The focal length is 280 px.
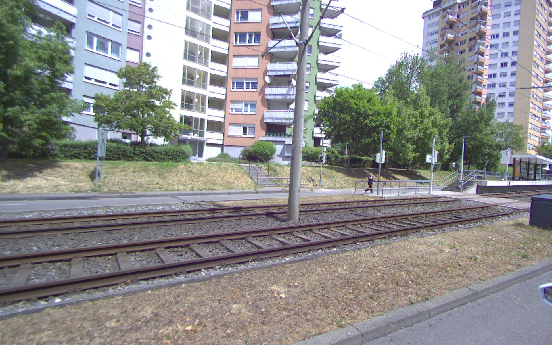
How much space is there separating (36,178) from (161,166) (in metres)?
6.51

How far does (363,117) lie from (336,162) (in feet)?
26.0

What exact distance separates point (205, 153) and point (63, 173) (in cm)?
2040

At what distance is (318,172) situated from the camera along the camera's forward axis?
950 inches

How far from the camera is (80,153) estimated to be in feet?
66.7

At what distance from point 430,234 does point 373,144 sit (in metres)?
28.7

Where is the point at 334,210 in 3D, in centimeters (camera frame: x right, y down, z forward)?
(214, 129, 1077)

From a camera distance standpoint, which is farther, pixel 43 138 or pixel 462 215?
pixel 43 138

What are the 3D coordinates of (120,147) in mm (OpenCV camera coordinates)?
(-11989, -1993, 21506)

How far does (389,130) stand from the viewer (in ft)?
95.5

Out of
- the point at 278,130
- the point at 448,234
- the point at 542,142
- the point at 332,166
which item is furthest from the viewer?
the point at 542,142

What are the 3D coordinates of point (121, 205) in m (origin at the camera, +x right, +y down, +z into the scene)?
(-5.40, 1.03, 9.76)

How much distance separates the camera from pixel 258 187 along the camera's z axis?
1977 cm

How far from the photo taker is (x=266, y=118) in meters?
34.6

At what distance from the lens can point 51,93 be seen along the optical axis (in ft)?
49.0

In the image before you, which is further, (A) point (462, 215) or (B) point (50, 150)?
(B) point (50, 150)

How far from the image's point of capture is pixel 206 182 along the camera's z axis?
748 inches

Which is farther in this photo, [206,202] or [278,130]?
[278,130]

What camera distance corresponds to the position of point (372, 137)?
92.3ft

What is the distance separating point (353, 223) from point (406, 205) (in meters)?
5.30

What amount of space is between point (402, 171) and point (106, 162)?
3293 cm

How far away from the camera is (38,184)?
13.9 meters

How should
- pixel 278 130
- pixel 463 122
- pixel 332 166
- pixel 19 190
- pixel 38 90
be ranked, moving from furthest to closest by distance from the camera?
pixel 463 122 → pixel 278 130 → pixel 332 166 → pixel 38 90 → pixel 19 190
